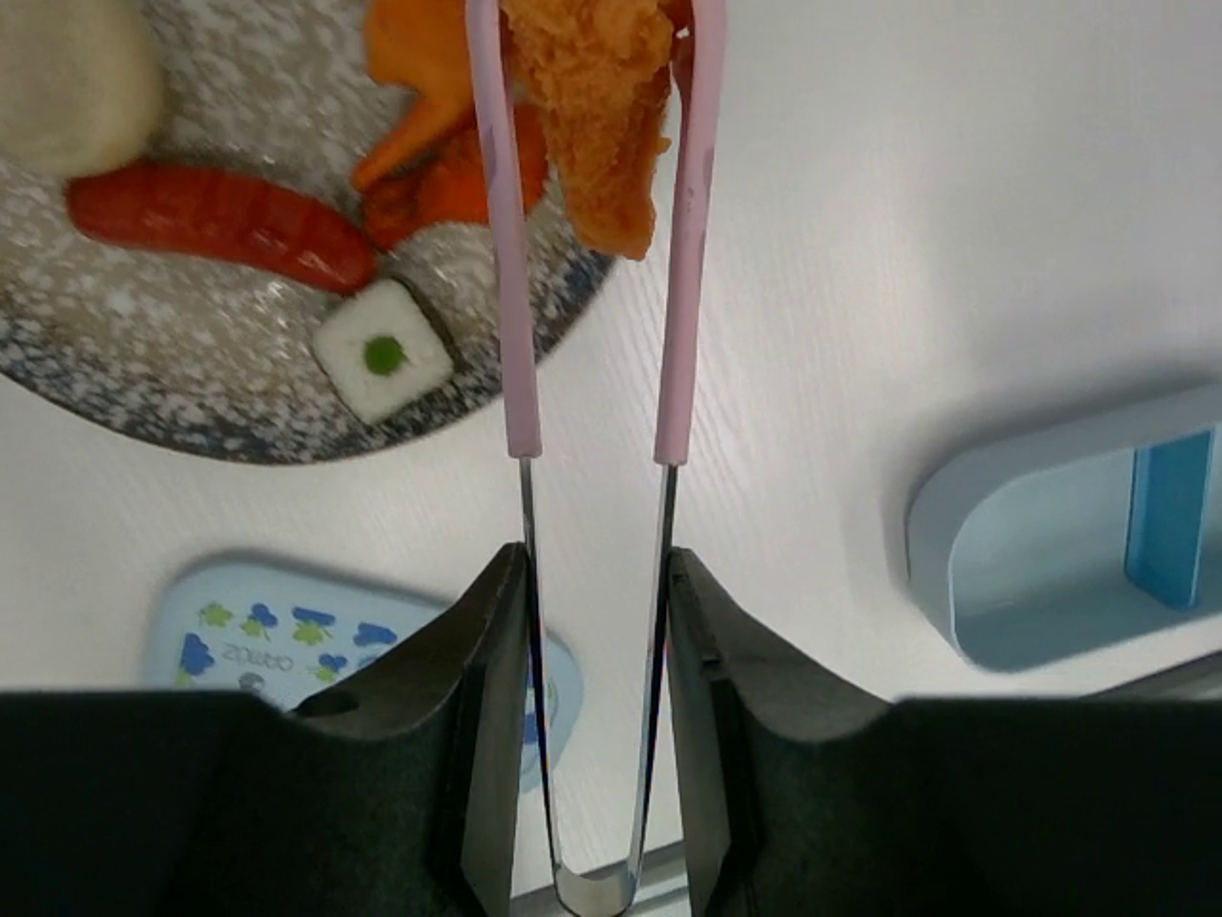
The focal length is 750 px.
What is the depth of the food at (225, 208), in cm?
23.2
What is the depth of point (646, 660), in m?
0.35
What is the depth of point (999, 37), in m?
0.28
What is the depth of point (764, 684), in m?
0.08
